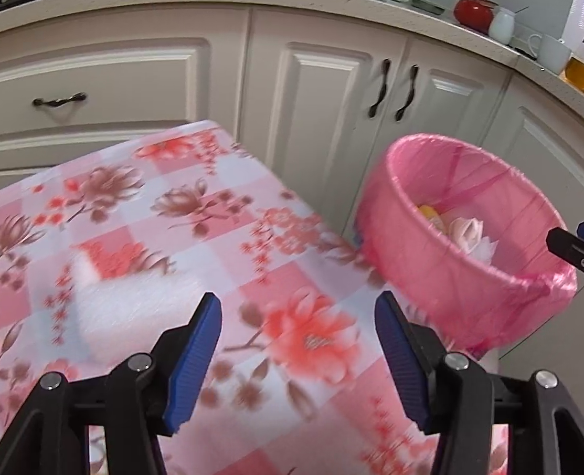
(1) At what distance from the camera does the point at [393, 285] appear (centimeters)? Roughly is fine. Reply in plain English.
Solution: 28 centimetres, roughly.
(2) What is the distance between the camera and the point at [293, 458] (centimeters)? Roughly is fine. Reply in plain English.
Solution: I'd say 17 centimetres.
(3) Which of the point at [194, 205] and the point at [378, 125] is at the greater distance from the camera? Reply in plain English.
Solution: The point at [378, 125] lies farther out.
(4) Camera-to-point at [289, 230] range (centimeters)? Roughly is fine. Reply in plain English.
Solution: Maybe 31 centimetres.
